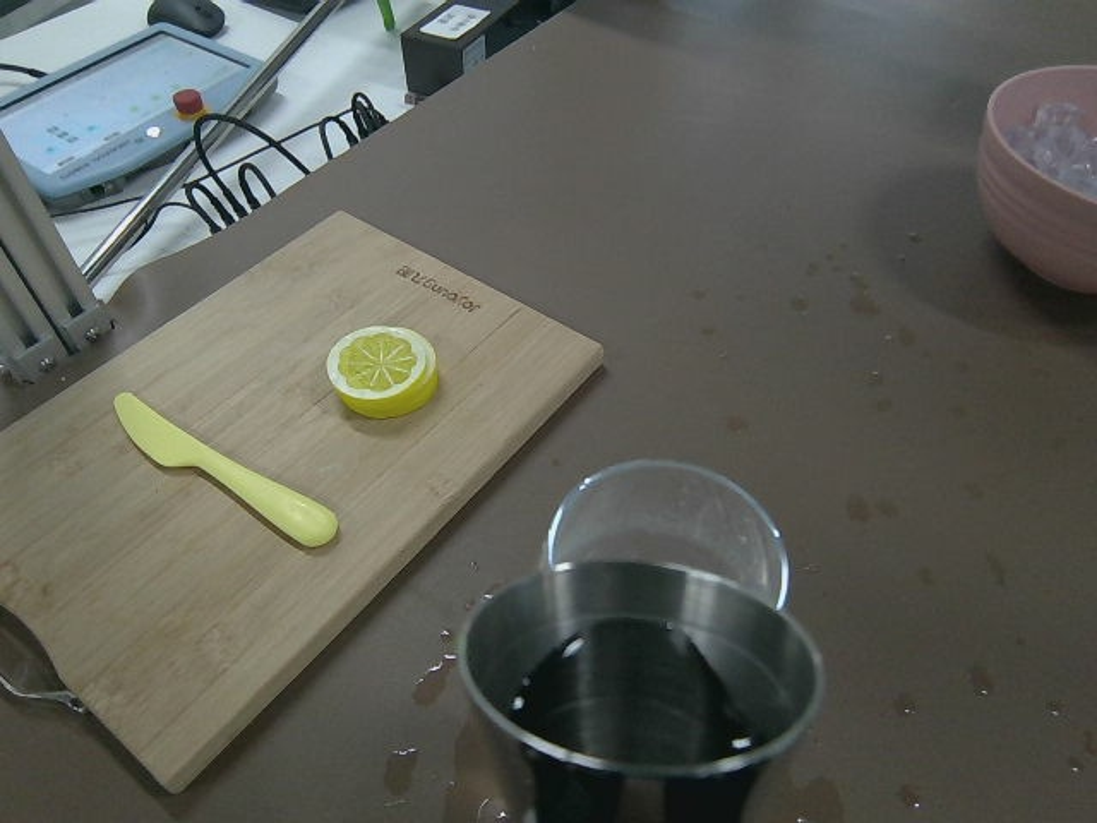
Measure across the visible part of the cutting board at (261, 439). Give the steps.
Actual size ≈ 32.4 cm
Opposite edges: (48, 656), (439, 261)
Apparent size = √((439 − 48)² + (656 − 261)²) = 556 px
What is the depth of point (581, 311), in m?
0.55
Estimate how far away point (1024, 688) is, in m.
0.38
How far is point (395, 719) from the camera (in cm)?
36.9
